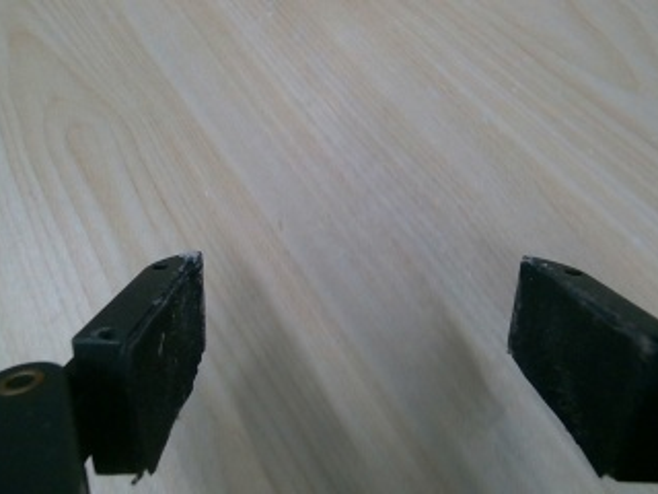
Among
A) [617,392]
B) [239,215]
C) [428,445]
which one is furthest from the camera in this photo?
[239,215]

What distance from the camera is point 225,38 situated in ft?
0.531

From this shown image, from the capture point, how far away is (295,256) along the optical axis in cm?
13.1

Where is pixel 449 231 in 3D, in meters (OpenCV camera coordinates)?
(0.036, -0.005, 0.135)

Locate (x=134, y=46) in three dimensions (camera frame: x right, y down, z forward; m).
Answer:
(-0.071, -0.073, 0.159)

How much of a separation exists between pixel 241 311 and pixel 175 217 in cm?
3.7

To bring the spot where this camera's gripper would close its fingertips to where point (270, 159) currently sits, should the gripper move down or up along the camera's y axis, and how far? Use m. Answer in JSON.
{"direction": "up", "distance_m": 0.035}

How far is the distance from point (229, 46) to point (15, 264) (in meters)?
0.101

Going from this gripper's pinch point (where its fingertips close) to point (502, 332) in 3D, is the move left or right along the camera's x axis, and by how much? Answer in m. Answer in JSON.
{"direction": "right", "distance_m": 0.043}

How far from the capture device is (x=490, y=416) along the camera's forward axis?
116mm

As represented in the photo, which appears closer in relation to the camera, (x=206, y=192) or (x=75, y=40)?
(x=206, y=192)

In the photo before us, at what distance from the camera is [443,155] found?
0.477 feet

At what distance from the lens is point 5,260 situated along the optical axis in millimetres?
128

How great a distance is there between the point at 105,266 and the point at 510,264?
118 mm

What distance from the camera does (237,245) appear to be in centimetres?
13.2

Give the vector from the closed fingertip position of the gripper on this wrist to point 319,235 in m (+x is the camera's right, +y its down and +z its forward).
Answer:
(-0.008, -0.010, 0.021)

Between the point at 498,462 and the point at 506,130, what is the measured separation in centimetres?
10.1

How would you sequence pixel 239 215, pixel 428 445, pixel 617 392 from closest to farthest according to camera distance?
pixel 617 392
pixel 428 445
pixel 239 215

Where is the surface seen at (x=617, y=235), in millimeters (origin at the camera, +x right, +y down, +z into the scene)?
(87, -3, 137)

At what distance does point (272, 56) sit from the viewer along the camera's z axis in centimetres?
15.9

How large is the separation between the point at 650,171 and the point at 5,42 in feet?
0.749

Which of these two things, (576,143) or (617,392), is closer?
(617,392)

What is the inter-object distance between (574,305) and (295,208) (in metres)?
0.082

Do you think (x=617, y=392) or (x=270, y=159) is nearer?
(x=617, y=392)

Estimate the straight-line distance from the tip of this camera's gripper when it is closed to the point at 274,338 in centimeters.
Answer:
2.9

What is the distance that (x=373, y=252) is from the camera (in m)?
0.132

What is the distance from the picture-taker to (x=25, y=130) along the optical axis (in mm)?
145
